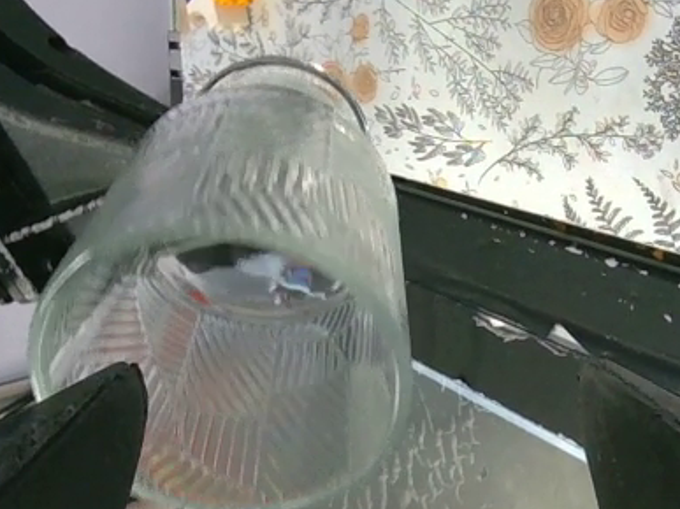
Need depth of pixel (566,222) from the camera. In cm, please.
Approx. 44.0 centimetres.
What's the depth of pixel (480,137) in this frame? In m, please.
Approx. 0.480 metres.
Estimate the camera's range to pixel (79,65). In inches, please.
Approx. 9.3 inches.
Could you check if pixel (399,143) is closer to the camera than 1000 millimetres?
Yes.
